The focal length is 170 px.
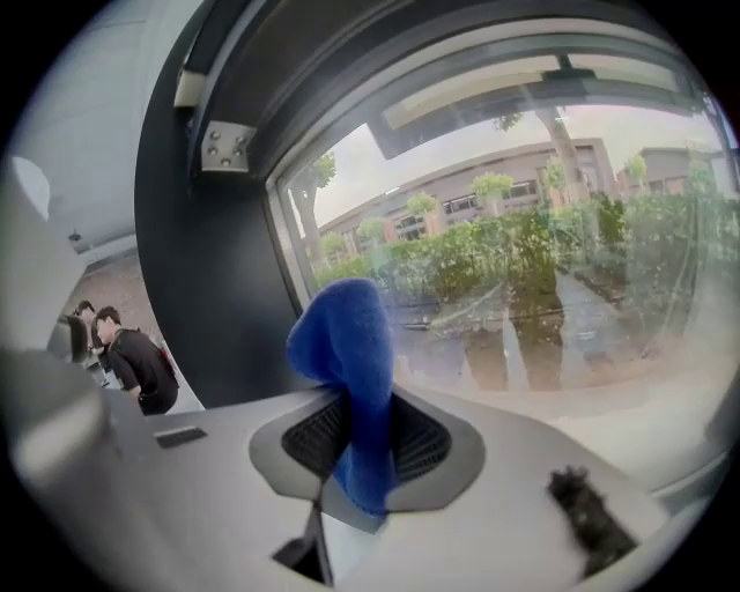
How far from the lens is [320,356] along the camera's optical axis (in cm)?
10.0

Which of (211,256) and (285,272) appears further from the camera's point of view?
(285,272)

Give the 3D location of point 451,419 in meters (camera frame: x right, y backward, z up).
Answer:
(0.034, -0.062, -0.053)

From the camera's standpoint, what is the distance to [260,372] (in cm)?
12.7

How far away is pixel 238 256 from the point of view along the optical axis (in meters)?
0.120

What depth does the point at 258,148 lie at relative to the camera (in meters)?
0.103

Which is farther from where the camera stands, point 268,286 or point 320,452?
point 268,286

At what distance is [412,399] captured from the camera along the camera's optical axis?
8.0cm

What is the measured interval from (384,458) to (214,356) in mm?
136

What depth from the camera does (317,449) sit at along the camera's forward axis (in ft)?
0.223

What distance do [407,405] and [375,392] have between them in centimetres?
1.8

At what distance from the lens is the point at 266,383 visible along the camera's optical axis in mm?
130

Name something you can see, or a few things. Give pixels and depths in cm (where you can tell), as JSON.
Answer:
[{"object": "blue cloth", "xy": [349, 347], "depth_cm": 9.4}, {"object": "window glass", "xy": [544, 289]}]

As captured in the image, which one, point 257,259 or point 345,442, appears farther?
point 257,259

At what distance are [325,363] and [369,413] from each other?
39mm

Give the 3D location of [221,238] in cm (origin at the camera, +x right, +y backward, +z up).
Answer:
(-11.8, -10.8, 4.5)

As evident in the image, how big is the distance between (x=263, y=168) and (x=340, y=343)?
0.528ft

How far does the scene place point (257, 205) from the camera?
13.1 cm
